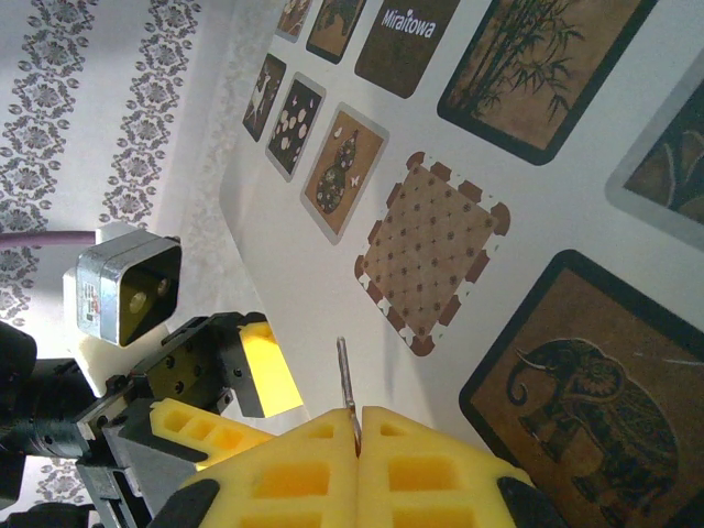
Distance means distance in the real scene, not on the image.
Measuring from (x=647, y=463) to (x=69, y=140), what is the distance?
0.758m

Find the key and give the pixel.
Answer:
[344,374]

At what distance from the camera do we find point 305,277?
0.149 m

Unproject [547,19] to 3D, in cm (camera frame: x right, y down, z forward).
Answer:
(4.0, -5.1, 8.7)

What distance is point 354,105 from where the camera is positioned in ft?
0.469

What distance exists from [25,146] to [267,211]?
24.02 inches

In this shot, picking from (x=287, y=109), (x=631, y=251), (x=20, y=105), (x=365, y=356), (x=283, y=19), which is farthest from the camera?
(x=20, y=105)

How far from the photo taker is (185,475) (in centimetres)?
15.9

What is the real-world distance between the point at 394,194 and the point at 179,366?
16.1cm

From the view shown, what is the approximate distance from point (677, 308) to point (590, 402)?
0.019 meters

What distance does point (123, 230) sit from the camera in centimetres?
20.2

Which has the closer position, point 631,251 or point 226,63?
point 631,251

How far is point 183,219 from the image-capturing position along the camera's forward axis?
0.664m

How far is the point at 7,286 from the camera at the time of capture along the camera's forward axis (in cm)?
62.2

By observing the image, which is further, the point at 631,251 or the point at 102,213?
the point at 102,213

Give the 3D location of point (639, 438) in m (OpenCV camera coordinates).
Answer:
(0.042, 0.025, 0.062)

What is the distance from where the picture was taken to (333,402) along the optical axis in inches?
4.89

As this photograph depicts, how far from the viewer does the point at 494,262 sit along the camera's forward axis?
87 millimetres
